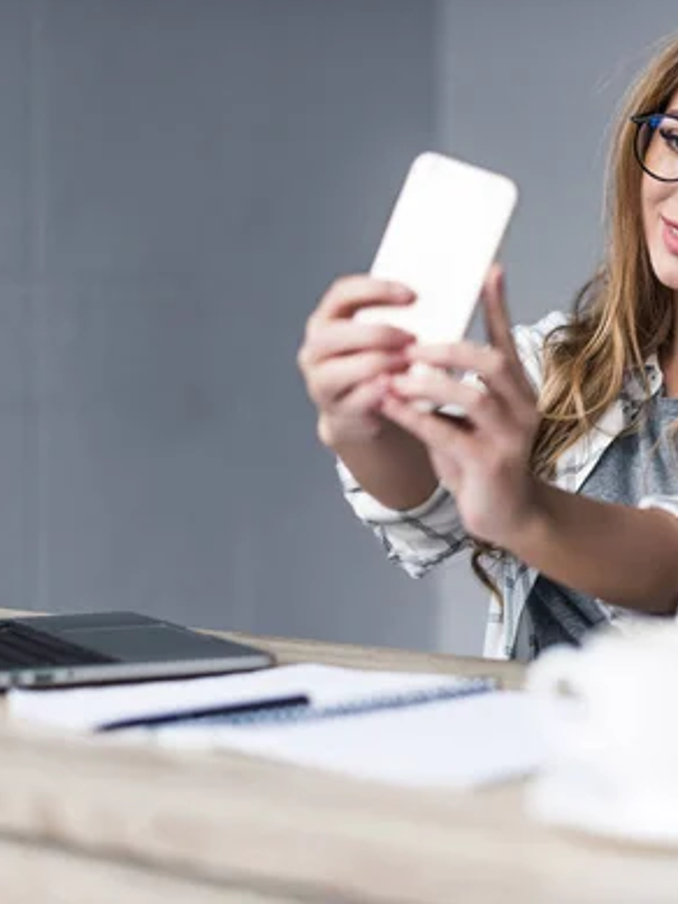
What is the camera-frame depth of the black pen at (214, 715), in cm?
114.8
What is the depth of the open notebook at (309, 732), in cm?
111.7
